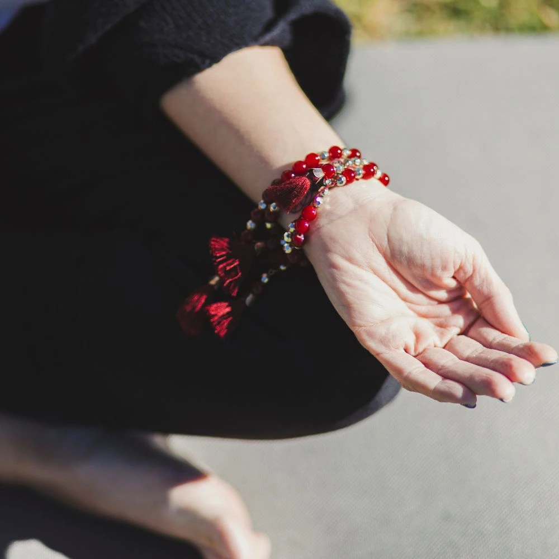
Question: Which one's longer overall, the red tassel at column 231, row 261 or the red beaded bracelet at column 269, row 240?
Answer: The red beaded bracelet.

Question: If I'm looking through this camera, how far away is the red tassel at column 231, row 261?
Answer: 608 mm.

